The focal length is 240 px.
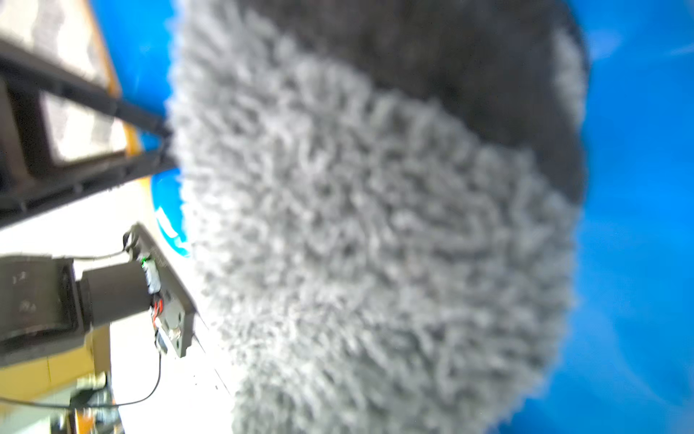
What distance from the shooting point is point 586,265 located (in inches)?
2.61

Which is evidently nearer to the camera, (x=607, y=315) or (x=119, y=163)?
(x=607, y=315)

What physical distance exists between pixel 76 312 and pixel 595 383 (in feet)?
1.296

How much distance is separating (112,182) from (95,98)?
33 millimetres

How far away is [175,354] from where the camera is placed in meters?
0.281

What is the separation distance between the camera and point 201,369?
25.0 centimetres

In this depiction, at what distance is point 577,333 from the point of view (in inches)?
2.75

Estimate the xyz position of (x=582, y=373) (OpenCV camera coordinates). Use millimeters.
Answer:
(69, 43, 70)

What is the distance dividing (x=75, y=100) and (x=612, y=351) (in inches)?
7.62

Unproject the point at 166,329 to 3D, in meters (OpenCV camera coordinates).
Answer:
(-0.204, 0.125, 0.279)

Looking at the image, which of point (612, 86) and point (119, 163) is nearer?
point (612, 86)

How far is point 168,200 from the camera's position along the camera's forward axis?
0.414ft

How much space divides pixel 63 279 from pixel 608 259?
40.1cm

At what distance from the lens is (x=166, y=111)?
11.6 centimetres

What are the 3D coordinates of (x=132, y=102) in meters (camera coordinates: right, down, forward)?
(-0.100, -0.049, 0.115)

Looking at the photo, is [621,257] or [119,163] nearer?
[621,257]

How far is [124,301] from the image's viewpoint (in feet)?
0.916

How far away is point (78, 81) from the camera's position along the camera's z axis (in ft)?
0.306

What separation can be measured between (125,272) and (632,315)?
0.402 m

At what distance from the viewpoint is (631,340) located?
0.063 meters

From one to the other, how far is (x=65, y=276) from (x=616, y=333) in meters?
0.401
